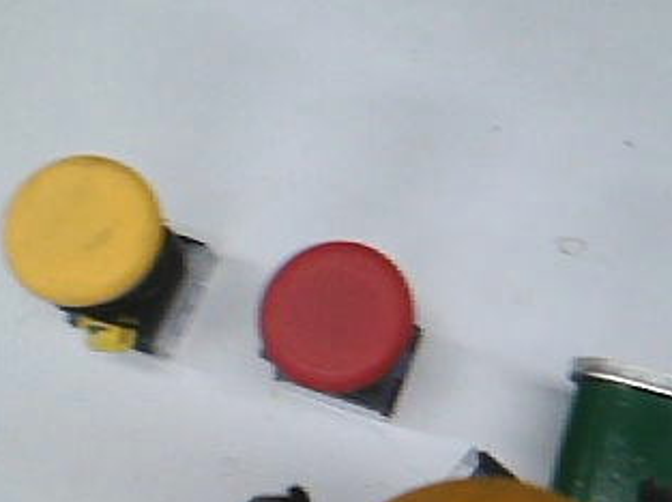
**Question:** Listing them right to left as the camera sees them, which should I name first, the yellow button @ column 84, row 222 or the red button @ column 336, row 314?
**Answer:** The red button

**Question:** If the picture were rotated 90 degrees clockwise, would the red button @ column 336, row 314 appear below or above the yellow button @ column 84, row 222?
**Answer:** Below

